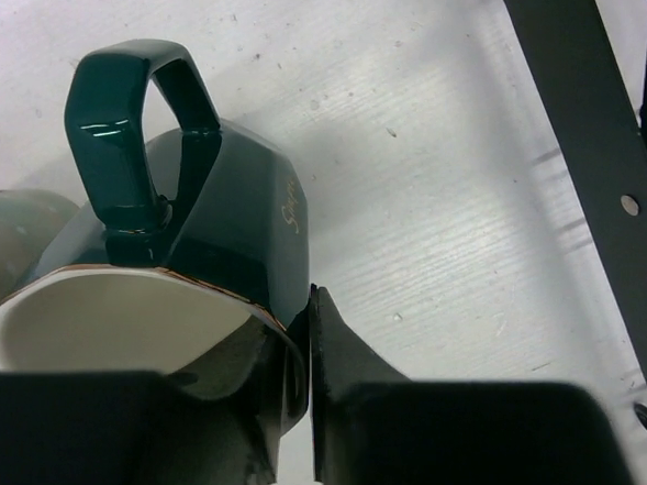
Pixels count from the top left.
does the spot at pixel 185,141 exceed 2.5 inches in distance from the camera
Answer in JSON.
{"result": true}
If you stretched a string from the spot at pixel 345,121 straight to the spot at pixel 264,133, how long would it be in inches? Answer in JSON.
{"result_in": 1.6}
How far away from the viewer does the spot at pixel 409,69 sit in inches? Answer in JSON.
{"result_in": 7.8}
